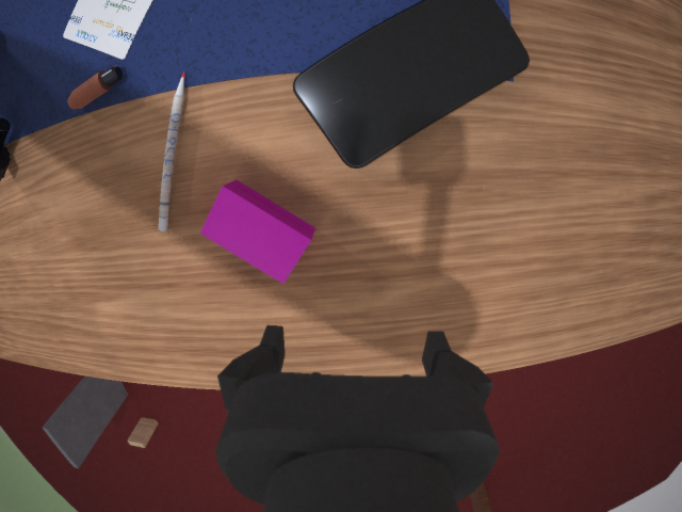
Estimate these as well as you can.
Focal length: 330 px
Q1. At what distance from the camera does the pen at (171, 155) appear, in cm? Round it.
A1. 20 centimeters

Q2. The plug at (94, 88): less than 7.2 centimeters from camera?
A2. No

Q3. distance camera the spot at pixel (183, 303)
(in cm) Round it.
A3. 25 centimeters

Q4. Give the 3D distance separating the block at (257, 230) and the pen at (171, 155). (in cm) Round it.
A4. 8 centimeters

Q5. Tell me: the block at (257, 230) or the spot at pixel (435, 282), which is nearer the camera?
A5. The block at (257, 230)

Q6. Tell me the distance from the viewpoint to the phone at (408, 75). (in cm) Round it.
A6. 18 centimeters

